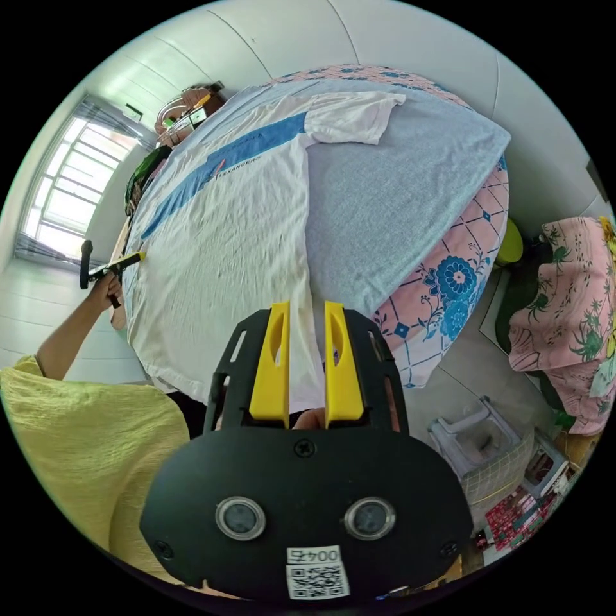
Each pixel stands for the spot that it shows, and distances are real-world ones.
Operator: Say how far the spot at (x=380, y=364) is from the spot at (x=224, y=315).
Robot: 23.0 centimeters
Operator: In terms of distance to the camera, which is greater: the spot at (x=322, y=185) or the spot at (x=380, y=364)?
Robot: the spot at (x=322, y=185)
Operator: I want to know how far the spot at (x=382, y=418) is from the camera.
Robot: 5.7 centimeters
